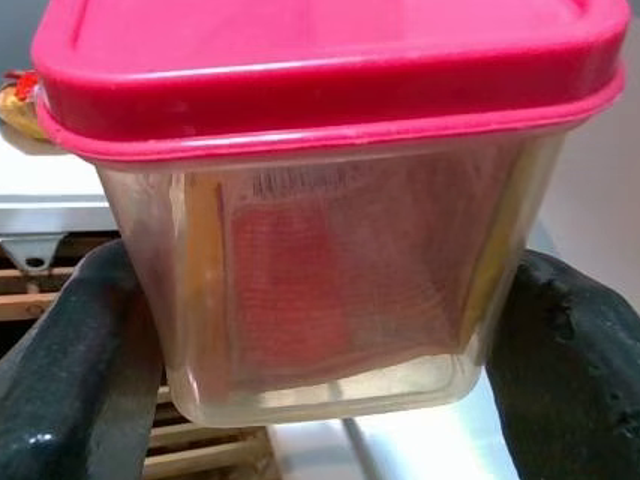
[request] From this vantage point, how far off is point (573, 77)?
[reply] around 6.0 centimeters
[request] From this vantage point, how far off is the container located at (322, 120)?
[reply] around 5.9 centimeters
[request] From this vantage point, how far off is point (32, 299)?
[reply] around 39.5 centimeters
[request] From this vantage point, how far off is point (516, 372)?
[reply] around 8.8 centimeters
